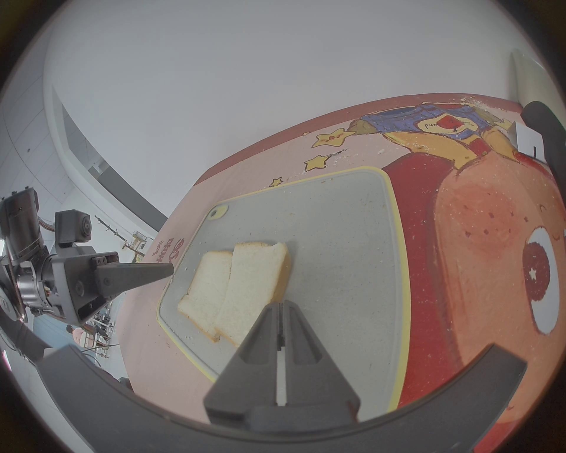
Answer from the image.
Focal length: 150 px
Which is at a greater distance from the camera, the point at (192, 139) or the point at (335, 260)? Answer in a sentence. I'd go with the point at (192, 139).
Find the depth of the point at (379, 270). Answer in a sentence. It's roughly 7.7 centimetres from the lens.
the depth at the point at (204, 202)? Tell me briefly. Approximately 30.9 centimetres.
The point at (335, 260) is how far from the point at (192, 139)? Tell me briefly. About 59.0 centimetres apart.
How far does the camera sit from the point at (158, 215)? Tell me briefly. Somewhere near 189.5 centimetres.
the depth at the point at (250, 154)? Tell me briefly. Maybe 36.3 centimetres.
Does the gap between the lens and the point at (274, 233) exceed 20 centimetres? no
